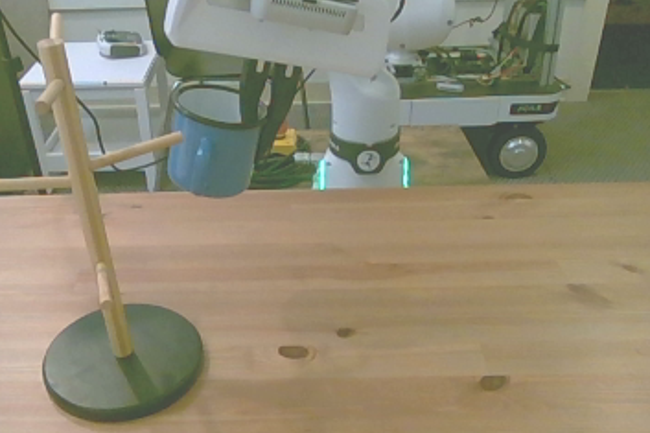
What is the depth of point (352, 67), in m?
0.645
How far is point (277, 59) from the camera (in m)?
0.628
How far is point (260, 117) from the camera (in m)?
0.657
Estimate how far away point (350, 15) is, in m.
0.625
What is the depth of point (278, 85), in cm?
64.6
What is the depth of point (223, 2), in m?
0.598
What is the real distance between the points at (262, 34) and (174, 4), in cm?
8.0
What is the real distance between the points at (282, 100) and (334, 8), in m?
0.092
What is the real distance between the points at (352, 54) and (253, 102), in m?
0.099
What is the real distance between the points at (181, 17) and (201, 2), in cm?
2.1
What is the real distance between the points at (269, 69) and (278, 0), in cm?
6.0
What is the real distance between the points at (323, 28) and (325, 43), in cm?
1.3
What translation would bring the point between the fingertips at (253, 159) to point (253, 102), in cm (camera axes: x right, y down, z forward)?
0.0, -4.8, -3.9
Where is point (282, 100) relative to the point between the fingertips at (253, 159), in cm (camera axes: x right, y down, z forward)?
2.7, -5.0, -3.4
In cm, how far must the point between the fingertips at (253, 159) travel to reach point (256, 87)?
7.5
